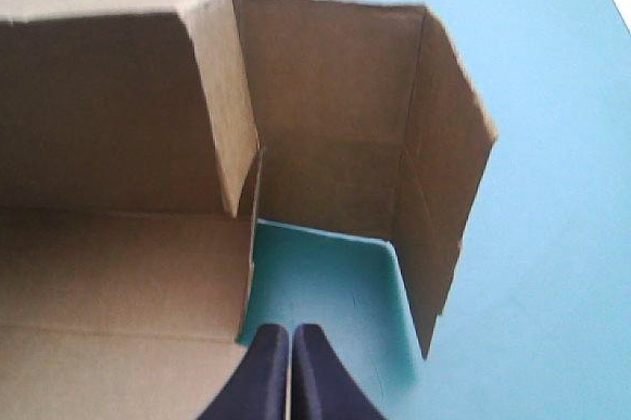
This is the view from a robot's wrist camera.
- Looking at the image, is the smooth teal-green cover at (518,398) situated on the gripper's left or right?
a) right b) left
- a
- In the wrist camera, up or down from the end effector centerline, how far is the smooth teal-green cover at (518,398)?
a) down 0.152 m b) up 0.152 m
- a
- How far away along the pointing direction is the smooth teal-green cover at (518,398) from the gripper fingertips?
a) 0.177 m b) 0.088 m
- a
